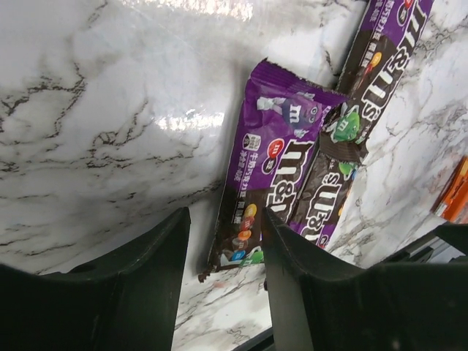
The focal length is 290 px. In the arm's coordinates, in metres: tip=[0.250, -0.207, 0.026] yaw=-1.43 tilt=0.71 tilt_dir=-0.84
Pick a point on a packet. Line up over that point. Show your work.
Packet: at (285, 110)
Going straight down, the gripper lands at: (218, 210)
Gap right in the image ~ 0.037 m
Gap up in the image ~ 0.049 m
Image right, in the arm's axes = (cos(yaw), sin(yaw)) = (cos(-1.43), sin(-1.43)) = (0.140, -0.990)
Image up, in the arm's axes = (-sin(yaw), cos(yaw)) = (0.990, 0.140)
Move = gap right * image right + gap up * image up = 0.037 * (0.140, -0.990) + 0.049 * (0.990, 0.140) = (0.054, -0.030) m
New position = tip + move = (0.250, -0.207) + (0.054, -0.030) = (0.304, -0.237) m
Length of the move = sqrt(0.054**2 + (-0.030)**2) = 0.062 m
Already lined up (within 0.02 m)? 0.062 >= 0.02, so no
